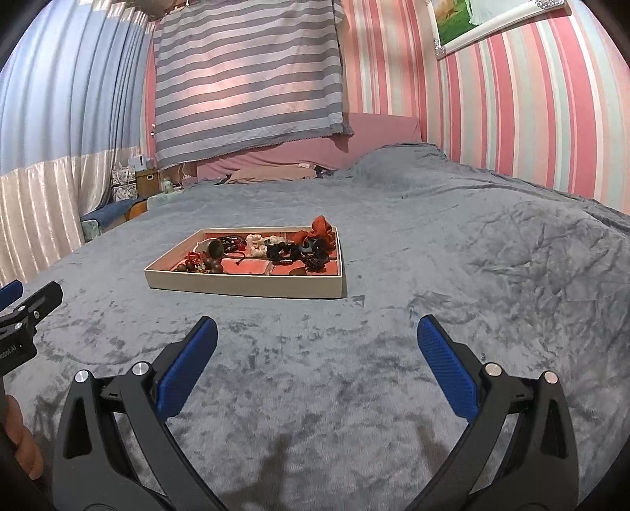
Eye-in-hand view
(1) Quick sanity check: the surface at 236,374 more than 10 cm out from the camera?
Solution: Yes
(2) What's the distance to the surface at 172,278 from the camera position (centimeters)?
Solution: Looks like 33.8 cm.
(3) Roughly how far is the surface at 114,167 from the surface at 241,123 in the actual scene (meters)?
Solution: Looks like 1.287 m.
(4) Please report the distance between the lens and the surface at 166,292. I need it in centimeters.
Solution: Close to 34.0 cm.
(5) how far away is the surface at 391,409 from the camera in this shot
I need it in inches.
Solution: 6.7 in.
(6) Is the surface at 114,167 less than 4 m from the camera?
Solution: Yes
